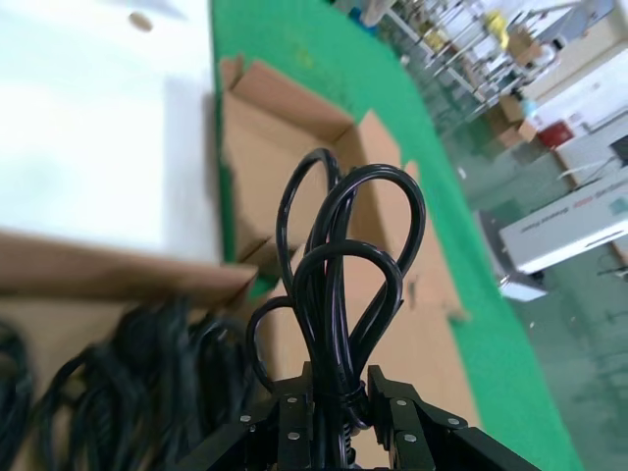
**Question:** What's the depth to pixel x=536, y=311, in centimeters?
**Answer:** 312.7

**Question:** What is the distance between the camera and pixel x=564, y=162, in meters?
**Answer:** 6.376

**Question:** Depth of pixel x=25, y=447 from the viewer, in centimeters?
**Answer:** 20.8

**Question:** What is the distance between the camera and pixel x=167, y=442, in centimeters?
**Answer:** 22.0

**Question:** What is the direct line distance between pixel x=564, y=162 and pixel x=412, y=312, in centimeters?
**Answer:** 734.4

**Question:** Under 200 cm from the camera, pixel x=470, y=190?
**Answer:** No

